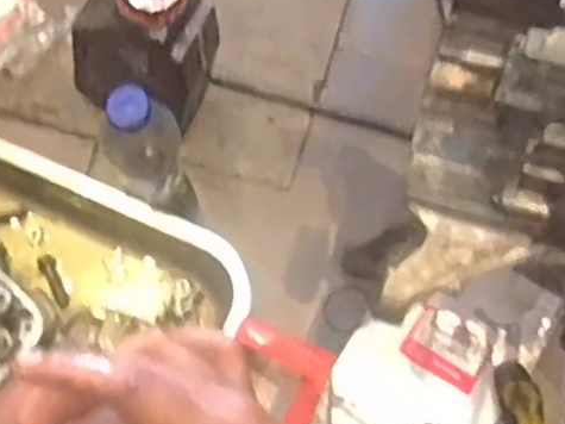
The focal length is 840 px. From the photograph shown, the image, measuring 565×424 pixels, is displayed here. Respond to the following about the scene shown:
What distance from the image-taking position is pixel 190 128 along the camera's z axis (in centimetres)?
82.0

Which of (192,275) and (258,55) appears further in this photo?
(258,55)

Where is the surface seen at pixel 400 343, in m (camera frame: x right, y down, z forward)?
(0.104, 0.117, 0.760)

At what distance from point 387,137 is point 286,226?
133 millimetres

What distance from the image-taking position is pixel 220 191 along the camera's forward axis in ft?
2.62

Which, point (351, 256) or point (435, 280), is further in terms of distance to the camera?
point (351, 256)

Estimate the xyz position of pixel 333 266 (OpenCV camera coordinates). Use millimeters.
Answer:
(46, 49, 777)

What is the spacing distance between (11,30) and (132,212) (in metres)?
0.27

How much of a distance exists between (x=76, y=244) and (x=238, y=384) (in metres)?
0.45

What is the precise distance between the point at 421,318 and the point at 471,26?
0.28 meters

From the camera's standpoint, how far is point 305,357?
0.61 m

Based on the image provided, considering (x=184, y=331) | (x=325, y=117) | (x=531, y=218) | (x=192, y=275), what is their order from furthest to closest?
1. (x=325, y=117)
2. (x=192, y=275)
3. (x=531, y=218)
4. (x=184, y=331)

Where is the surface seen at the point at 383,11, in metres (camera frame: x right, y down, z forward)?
(0.105, -0.209, 0.892)

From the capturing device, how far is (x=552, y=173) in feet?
1.63

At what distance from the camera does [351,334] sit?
74.2 centimetres

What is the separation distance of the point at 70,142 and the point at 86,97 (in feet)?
0.15

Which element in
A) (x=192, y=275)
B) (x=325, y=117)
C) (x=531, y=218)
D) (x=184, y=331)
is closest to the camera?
(x=184, y=331)

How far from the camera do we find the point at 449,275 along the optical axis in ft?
1.81

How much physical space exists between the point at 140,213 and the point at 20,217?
0.13 metres

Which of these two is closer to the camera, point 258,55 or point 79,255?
point 79,255

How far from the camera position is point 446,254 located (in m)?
0.56

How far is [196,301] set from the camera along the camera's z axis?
0.74 meters

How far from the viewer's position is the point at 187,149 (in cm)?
81.0
